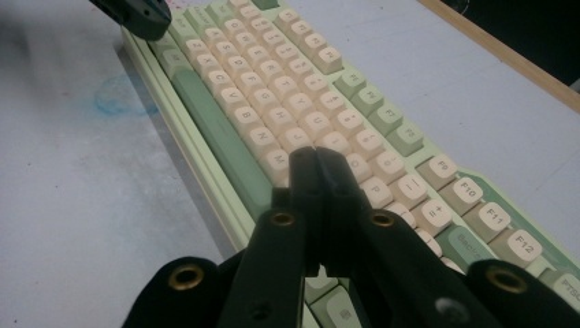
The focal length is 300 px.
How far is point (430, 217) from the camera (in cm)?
15.9
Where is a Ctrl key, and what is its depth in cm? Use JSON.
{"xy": [333, 309], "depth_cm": 12.8}
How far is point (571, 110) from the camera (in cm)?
31.7
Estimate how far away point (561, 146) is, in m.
0.276
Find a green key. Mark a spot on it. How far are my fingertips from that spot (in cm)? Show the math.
Where the fingertips would meet: pixel (312, 181), depth: about 11.2 cm
Green key: pixel (251, 182), depth: about 15.9 cm
Ahead = object depth - fingertip depth = 15.9 - 11.2 = 4.7 cm
Right of the fingertips: about -2.9 cm
Down from the fingertips: about 0.3 cm
Total distance = sqrt(ahead^2 + right^2 + down^2) = sqrt(4.7^2 + (-2.9)^2 + 0.3^2) = 5.5 cm
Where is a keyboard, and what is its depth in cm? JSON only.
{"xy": [260, 93], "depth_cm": 19.6}
